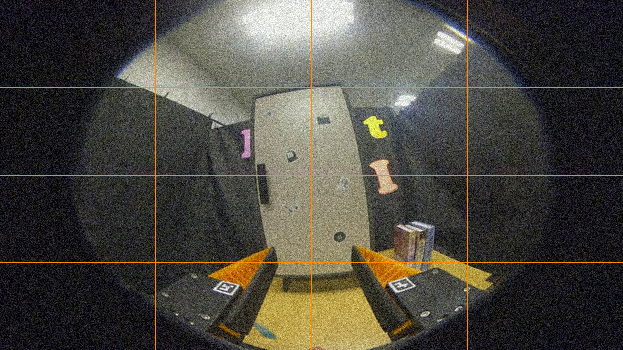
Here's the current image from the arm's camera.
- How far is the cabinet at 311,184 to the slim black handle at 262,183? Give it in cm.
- ~15.4 cm.
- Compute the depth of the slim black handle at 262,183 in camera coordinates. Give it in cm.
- ~47.7 cm.
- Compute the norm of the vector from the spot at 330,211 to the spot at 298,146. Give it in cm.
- ~24.7 cm.
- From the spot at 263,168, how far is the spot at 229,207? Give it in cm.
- ~84.5 cm.
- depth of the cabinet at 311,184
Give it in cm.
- ~47.2 cm.
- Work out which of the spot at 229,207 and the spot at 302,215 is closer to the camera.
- The spot at 302,215.
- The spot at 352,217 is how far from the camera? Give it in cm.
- ~45.2 cm.
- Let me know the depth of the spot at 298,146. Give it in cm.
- ~48.6 cm.
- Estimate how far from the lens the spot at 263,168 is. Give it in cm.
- ~48.0 cm.
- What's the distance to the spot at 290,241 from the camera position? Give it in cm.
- ~46.0 cm.
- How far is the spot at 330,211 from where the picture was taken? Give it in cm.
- ~46.0 cm.
